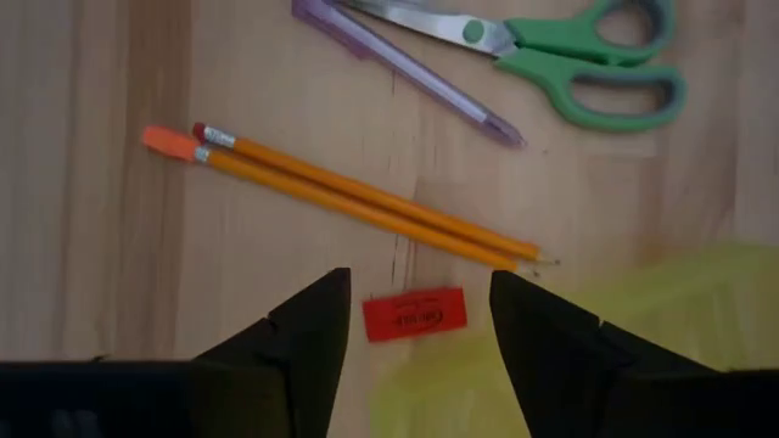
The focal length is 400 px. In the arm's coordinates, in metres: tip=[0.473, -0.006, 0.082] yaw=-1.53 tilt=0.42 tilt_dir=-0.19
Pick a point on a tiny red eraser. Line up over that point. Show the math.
Tiny red eraser: at (414, 313)
Going straight down, the gripper lands at: (393, 271)
Error right in the picture ≈ 0.010 m
Error up in the picture ≈ -0.021 m
Picture right, in the arm's axes = (cos(yaw), sin(yaw)) = (cos(-1.53), sin(-1.53)) = (0.041, -0.999)
Picture up, in the arm's axes = (-sin(yaw), cos(yaw)) = (0.999, 0.041)
Move = error right · picture right + error up · picture up = 0.010 · (0.041, -0.999) + (-0.021) · (0.999, 0.041) = (-0.021, -0.011) m
Goal = tip + move = (0.473, -0.006) + (-0.021, -0.011) = (0.452, -0.017) m
Distance to move = √((-0.021)² + (-0.011)²) = 0.024 m
Already lined up (within 0.02 m)? 0.024 ≥ 0.02, so no
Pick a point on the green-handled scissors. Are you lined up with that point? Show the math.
Green-handled scissors: at (584, 61)
Going straight down, the gripper lands at: (393, 271)
Error right in the picture ≈ 0.105 m
Error up in the picture ≈ 0.114 m
Picture right, in the arm's axes = (cos(yaw), sin(yaw)) = (cos(-1.53), sin(-1.53)) = (0.041, -0.999)
Picture up, in the arm's axes = (-sin(yaw), cos(yaw)) = (0.999, 0.041)
Move = error right · picture right + error up · picture up = 0.105 · (0.041, -0.999) + 0.114 · (0.999, 0.041) = (0.118, -0.100) m
Goal = tip + move = (0.473, -0.006) + (0.118, -0.100) = (0.591, -0.106) m
Distance to move = √(0.118² + (-0.100)²) = 0.155 m
Lined up (within 0.02 m)? 0.155 ≥ 0.02, so no
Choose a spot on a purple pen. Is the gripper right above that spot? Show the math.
Purple pen: at (408, 73)
Going straight down, the gripper lands at: (393, 271)
Error right in the picture ≈ 0.007 m
Error up in the picture ≈ 0.103 m
Picture right, in the arm's axes = (cos(yaw), sin(yaw)) = (cos(-1.53), sin(-1.53)) = (0.041, -0.999)
Picture up, in the arm's axes = (-sin(yaw), cos(yaw)) = (0.999, 0.041)
Move = error right · picture right + error up · picture up = 0.007 · (0.041, -0.999) + 0.103 · (0.999, 0.041) = (0.103, -0.003) m
Goal = tip + move = (0.473, -0.006) + (0.103, -0.003) = (0.576, -0.009) m
Distance to move = √(0.103² + (-0.003)²) = 0.103 m
Lined up (within 0.02 m)? 0.103 ≥ 0.02, so no
